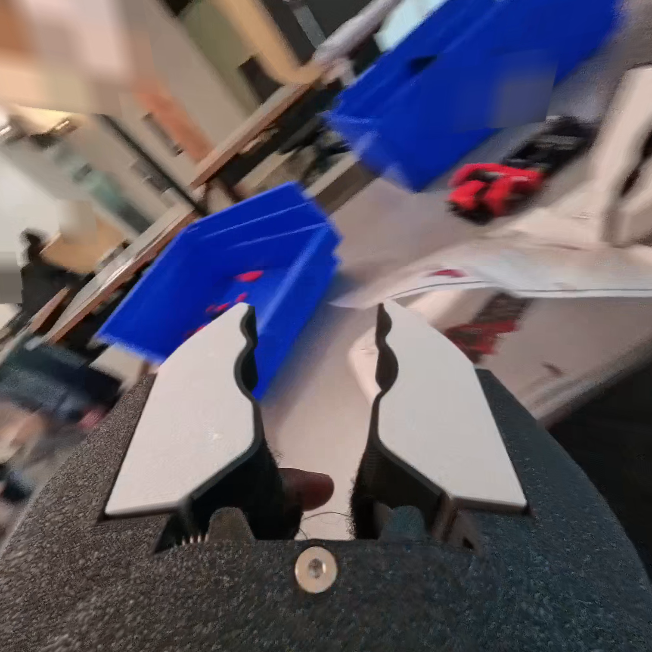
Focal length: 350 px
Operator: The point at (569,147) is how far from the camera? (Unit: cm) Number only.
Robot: 29.5
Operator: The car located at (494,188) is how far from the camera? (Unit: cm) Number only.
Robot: 29.4
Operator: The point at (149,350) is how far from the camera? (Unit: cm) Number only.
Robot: 50.3
